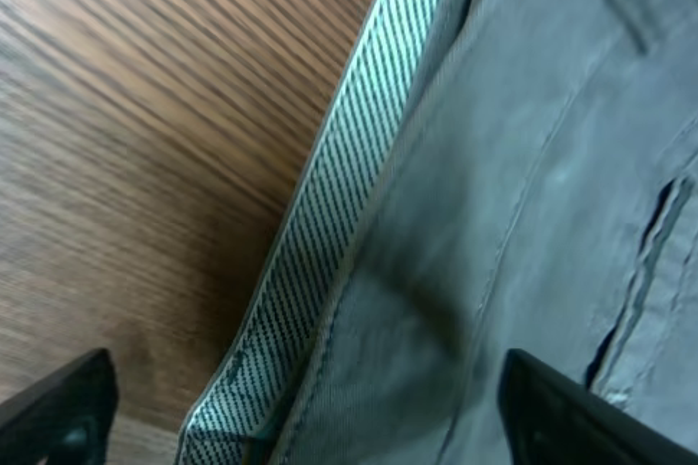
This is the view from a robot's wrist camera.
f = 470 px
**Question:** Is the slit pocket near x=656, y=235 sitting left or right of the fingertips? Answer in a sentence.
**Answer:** Relative to the gripper, the slit pocket near x=656, y=235 is on the right.

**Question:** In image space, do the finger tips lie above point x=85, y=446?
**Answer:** Yes.

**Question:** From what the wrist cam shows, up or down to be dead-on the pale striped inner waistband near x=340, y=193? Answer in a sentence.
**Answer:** To be aimed dead at the pale striped inner waistband near x=340, y=193, I should move in my camera view up.

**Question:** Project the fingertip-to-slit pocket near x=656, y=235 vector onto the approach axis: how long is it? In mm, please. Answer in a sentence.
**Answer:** Measured along the approach axis, the fingertips are short of the slit pocket near x=656, y=235 by 81 mm.

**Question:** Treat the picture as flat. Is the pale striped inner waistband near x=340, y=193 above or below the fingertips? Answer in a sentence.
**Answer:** In the picture, the pale striped inner waistband near x=340, y=193 is above the fingertips.

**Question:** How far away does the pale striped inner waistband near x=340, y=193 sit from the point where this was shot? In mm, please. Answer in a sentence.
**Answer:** The image puts the pale striped inner waistband near x=340, y=193 at a depth of 123 mm.

